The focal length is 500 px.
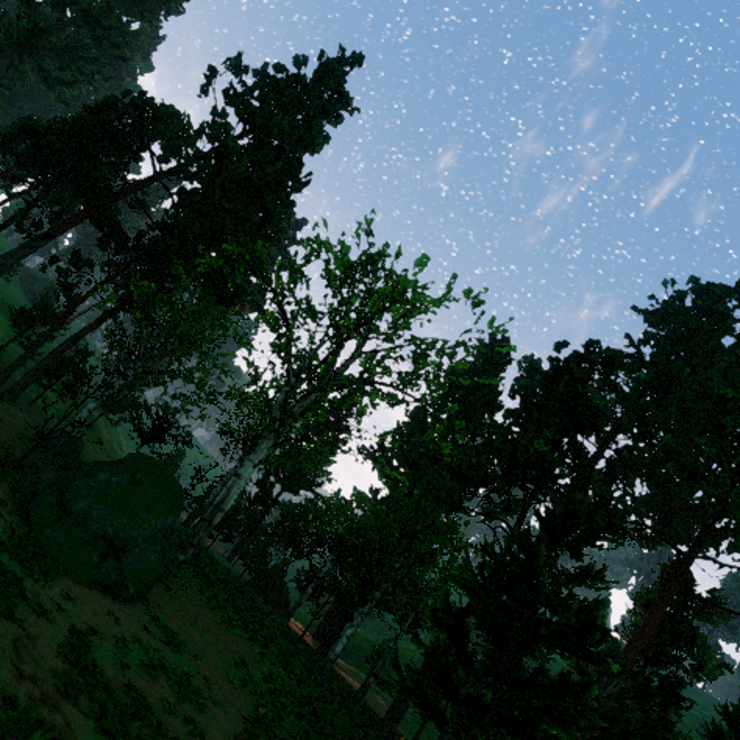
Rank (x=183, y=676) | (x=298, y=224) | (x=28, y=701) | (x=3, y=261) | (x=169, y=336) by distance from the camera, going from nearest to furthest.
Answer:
(x=28, y=701) < (x=183, y=676) < (x=169, y=336) < (x=3, y=261) < (x=298, y=224)

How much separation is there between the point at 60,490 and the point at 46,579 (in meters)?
6.21

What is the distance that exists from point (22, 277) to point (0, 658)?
79.7 metres

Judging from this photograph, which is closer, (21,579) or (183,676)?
(21,579)

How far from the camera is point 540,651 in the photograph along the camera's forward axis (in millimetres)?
19993

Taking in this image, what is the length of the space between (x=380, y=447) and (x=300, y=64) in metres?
39.8

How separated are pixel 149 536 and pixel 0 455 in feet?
29.8

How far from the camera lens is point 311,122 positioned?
4364 centimetres

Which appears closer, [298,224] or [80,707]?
[80,707]

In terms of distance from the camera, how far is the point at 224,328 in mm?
34060

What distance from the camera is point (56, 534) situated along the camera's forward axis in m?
17.8

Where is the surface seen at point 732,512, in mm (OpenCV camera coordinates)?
(26026, 10257, 39993)

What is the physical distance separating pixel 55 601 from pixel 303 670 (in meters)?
13.4

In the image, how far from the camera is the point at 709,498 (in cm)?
4144

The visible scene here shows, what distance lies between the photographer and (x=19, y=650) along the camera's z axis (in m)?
10.4

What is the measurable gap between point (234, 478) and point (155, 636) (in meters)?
9.55

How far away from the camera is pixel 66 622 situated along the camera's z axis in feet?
45.1

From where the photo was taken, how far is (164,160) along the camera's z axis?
44175mm

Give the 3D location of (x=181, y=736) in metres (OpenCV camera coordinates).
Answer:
(-5.29, 10.07, 13.68)

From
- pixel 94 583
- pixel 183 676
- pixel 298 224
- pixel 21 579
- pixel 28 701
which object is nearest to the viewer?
pixel 28 701

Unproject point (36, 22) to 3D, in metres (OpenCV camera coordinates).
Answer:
(-42.00, -43.68, 56.85)

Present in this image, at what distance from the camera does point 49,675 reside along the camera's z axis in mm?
10699

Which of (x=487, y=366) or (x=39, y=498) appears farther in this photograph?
(x=487, y=366)
